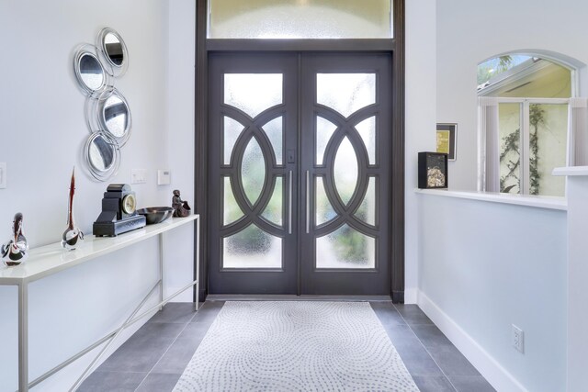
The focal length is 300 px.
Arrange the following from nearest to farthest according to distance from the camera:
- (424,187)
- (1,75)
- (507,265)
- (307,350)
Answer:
(1,75), (507,265), (307,350), (424,187)

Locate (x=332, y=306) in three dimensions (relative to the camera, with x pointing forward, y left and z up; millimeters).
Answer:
(2564, -330, -954)

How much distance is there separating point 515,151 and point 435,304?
2.58 metres

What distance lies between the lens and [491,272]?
1.63 meters

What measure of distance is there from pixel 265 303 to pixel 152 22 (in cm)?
250

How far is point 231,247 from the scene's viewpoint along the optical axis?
2.78 m

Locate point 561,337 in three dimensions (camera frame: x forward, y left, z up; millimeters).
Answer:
(1179, -1065, -563)

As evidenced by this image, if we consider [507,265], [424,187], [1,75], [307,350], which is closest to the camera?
[1,75]

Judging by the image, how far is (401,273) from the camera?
2652 mm

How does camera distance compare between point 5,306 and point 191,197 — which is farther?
point 191,197

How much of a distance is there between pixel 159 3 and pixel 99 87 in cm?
120

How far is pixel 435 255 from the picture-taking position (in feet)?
7.60

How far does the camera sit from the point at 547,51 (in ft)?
11.6

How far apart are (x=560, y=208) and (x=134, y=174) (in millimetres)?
2407

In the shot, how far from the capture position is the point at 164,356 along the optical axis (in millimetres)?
1825

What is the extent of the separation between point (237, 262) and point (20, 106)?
6.33 feet

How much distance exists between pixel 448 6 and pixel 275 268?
3.55 m

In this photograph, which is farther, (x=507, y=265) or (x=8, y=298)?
(x=507, y=265)

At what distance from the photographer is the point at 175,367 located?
1714 mm

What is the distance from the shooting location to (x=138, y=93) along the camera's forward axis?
7.16ft

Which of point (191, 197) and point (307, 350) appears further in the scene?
point (191, 197)

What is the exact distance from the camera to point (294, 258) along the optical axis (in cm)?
277

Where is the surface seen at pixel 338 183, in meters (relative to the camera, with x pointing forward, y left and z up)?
(2.75, -0.41, 0.12)
